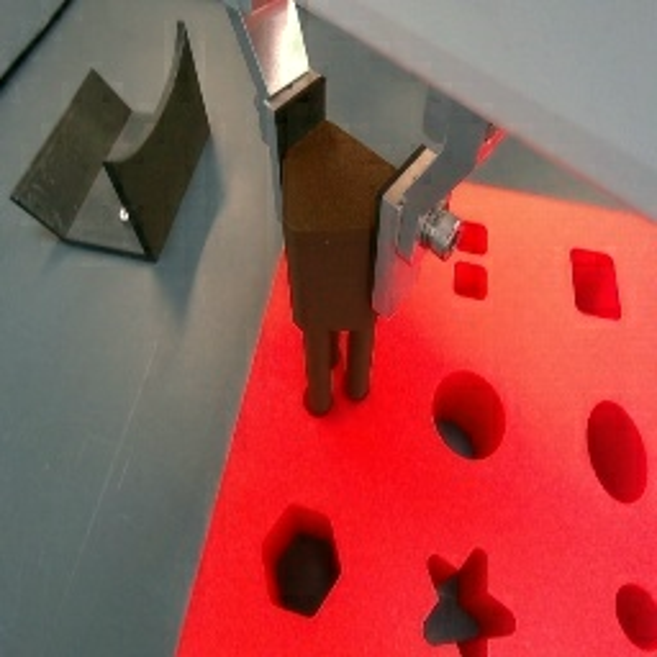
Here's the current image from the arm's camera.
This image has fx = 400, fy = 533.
- Where along the depth axis is the spot at pixel (309,252), counting from the camera?
- 127 millimetres
- What's the depth to the spot at pixel (250,219)?
- 318 millimetres
- What is the distance between the camera and the spot at pixel (293,224)?
- 122 millimetres
- At what distance from the camera does the spot at pixel (604,334) appear?
- 211 millimetres
- nearer the camera? the spot at pixel (568,437) or the spot at pixel (52,558)
- The spot at pixel (568,437)
- camera to the spot at pixel (250,460) distance pls
- 191 millimetres
